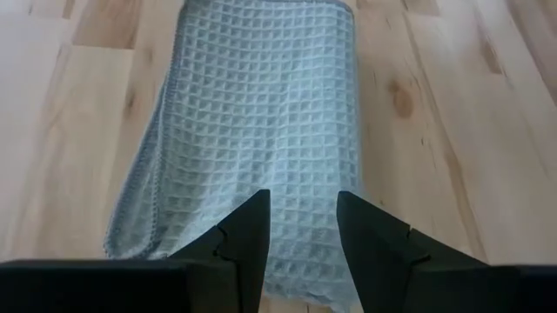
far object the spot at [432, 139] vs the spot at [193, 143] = spot at [432, 139]
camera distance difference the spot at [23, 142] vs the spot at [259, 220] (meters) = 0.07
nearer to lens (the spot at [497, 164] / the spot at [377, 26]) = spot at [497, 164]
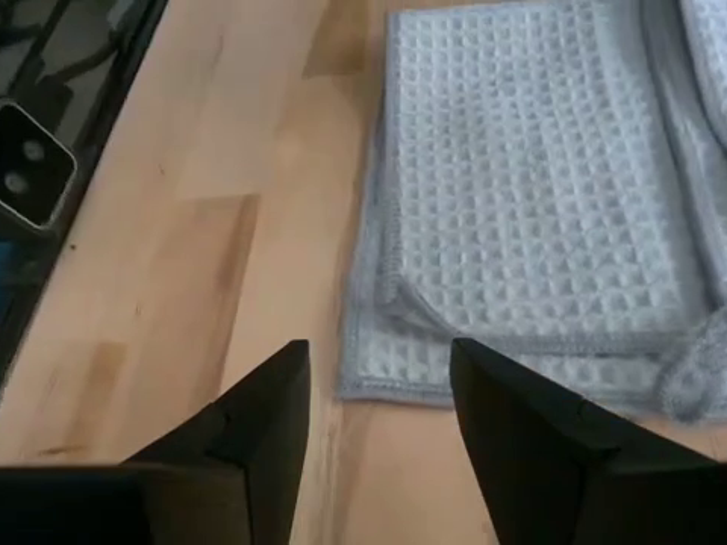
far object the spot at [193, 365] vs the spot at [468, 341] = spot at [193, 365]
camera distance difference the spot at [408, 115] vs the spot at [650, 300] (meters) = 0.06
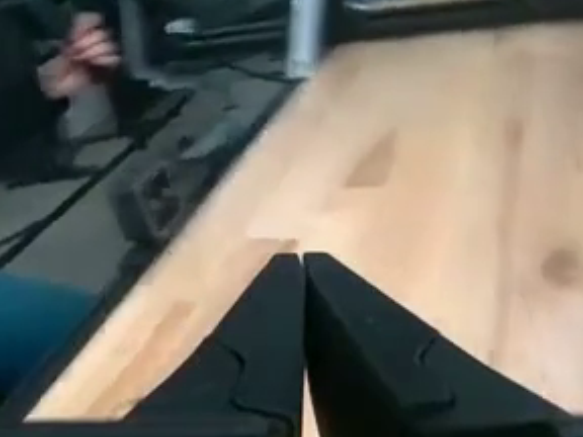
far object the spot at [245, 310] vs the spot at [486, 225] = spot at [486, 225]
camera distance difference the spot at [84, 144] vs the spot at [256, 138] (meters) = 1.89
